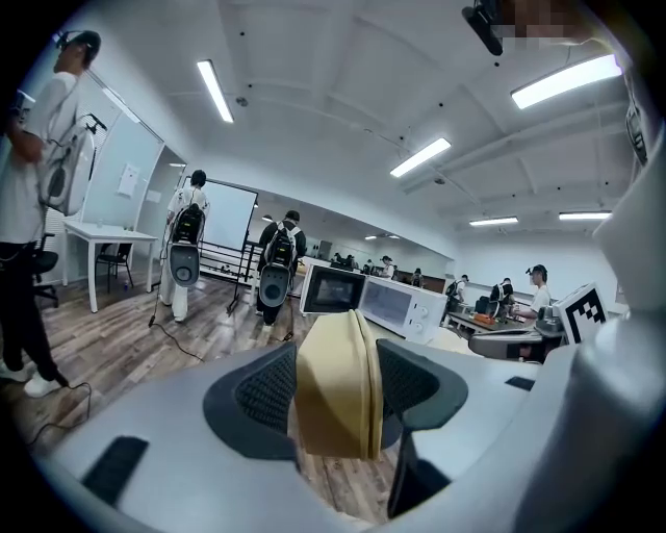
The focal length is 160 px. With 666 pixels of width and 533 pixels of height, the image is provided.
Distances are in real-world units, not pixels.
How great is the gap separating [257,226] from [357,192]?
9.677ft

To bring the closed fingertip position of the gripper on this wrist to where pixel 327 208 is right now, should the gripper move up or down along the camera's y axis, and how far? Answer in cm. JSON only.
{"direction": "up", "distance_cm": 131.0}

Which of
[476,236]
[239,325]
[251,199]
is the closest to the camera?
[239,325]

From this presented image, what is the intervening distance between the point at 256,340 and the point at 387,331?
1406 mm

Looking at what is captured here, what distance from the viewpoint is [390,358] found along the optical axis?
75mm

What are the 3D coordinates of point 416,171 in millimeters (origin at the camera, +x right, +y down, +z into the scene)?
(1853, -2123, 2985)

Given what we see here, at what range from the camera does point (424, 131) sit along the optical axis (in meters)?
1.946

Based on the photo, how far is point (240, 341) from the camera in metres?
1.374

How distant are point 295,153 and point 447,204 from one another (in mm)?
4119

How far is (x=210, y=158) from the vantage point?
2488 mm

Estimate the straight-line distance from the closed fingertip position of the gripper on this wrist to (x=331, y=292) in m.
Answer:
0.705

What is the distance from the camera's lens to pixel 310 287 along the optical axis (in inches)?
28.97

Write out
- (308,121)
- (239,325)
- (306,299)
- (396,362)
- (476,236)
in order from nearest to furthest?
(396,362) → (306,299) → (239,325) → (308,121) → (476,236)

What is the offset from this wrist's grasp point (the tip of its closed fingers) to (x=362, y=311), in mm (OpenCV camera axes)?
(157, 218, 778)

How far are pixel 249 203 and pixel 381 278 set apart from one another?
2112 mm

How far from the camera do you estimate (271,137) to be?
2.739m

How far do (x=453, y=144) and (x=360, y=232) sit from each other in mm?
3320

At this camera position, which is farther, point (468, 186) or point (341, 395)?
point (468, 186)

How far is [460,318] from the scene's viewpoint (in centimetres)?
151.3

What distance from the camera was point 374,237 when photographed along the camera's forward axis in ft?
16.072

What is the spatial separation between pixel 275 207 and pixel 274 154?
1.631m

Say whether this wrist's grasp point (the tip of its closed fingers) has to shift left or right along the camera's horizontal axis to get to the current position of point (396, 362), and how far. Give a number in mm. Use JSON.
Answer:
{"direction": "right", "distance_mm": 24}

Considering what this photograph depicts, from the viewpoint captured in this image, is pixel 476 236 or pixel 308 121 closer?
pixel 308 121

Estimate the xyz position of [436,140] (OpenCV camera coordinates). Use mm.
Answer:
(1260, -1551, 1422)

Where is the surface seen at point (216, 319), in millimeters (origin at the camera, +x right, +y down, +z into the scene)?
(-1433, 657, 1604)

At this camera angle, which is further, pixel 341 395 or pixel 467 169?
pixel 467 169

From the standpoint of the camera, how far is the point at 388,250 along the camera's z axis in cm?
513.2
